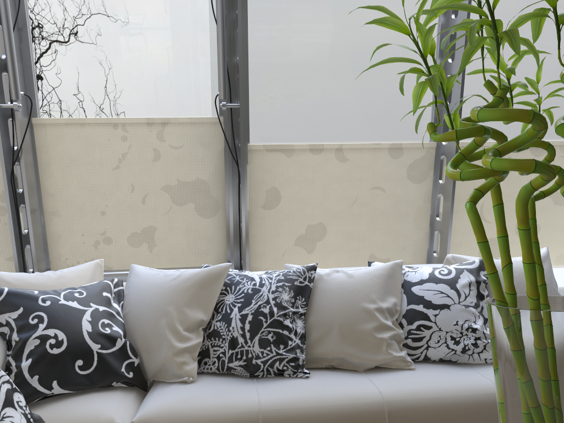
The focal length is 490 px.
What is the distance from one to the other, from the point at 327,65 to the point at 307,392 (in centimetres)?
245

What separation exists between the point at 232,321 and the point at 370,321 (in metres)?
0.60

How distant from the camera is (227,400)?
1789 mm

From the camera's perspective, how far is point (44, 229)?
3.56 metres

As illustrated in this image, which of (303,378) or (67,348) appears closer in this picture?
(67,348)

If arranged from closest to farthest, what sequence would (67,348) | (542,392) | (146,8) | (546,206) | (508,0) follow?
(542,392)
(67,348)
(146,8)
(508,0)
(546,206)

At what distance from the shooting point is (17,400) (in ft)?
4.92

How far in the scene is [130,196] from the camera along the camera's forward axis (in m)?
3.54

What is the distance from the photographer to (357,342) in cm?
211

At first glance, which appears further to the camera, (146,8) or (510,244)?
(510,244)

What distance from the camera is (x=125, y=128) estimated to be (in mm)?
3417

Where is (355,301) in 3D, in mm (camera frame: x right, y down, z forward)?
(329, 400, 2185)

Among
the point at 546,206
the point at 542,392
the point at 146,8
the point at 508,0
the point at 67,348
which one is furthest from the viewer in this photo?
the point at 546,206

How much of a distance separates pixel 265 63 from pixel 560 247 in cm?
285

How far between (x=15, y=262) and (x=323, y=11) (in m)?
2.74

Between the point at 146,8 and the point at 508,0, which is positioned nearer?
the point at 146,8

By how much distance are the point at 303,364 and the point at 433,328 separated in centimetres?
61

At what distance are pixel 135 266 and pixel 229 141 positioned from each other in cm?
125

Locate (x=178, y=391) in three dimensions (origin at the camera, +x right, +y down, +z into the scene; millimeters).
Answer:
(-397, 689, 1867)

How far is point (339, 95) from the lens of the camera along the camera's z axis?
3609 mm

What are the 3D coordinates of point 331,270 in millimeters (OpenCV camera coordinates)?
(239, 284, 2364)

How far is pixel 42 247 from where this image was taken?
353cm

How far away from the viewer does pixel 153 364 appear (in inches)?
80.1
